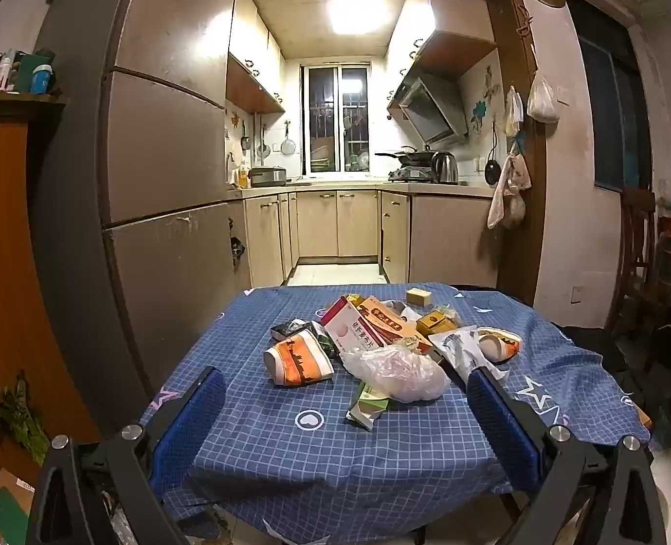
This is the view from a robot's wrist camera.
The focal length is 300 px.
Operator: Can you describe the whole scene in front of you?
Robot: My two grippers are at the lower corners of the view, on either side of a cloth-covered table with boxes, cups and wrappers heaped on it. Behind the table is a small kitchen with pale cabinets, a stove under a range hood and a window with bars. A tall grey fridge stands on the left, and plastic bags hang by the kitchen opening on the right.
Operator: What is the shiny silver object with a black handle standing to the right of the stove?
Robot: A metal kettle
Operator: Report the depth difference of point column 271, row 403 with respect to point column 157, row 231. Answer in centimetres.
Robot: About -25.1 cm.
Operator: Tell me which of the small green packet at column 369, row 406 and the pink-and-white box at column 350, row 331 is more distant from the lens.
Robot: The pink-and-white box.
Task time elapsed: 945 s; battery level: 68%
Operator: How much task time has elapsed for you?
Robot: 945 s
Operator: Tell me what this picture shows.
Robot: It shows a pile of empty packaging, paper cups and plastic bags on a table with a blue checked cloth, with a kitchen behind it.
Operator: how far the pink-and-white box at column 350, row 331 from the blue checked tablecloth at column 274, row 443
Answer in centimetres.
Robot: About 21.0 cm.
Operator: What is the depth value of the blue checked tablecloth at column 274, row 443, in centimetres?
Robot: About 29.9 cm.
